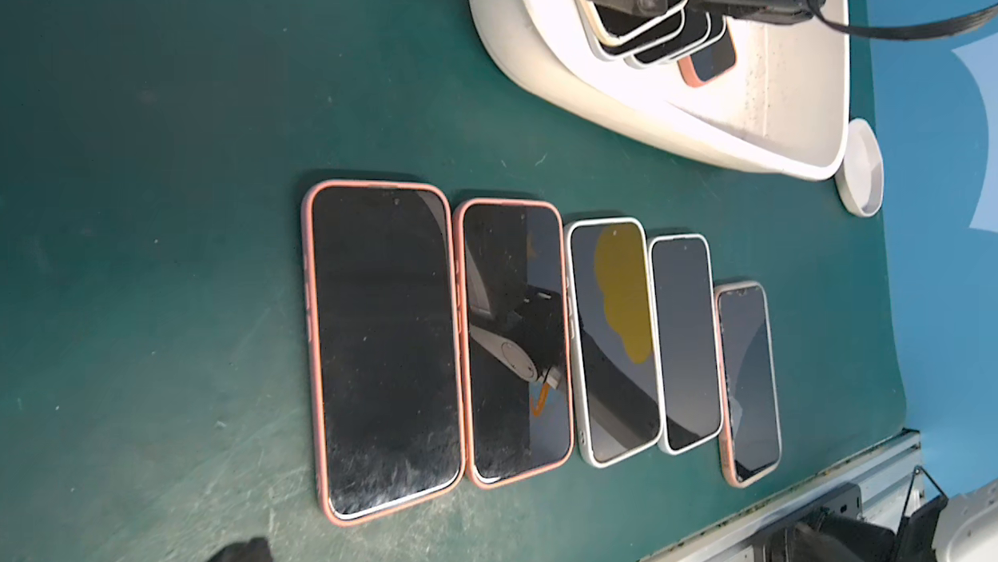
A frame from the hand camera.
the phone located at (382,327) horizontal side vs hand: left
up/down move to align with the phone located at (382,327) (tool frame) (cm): down: 6.5
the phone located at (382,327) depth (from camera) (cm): 26.1
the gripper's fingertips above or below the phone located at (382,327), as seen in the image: below
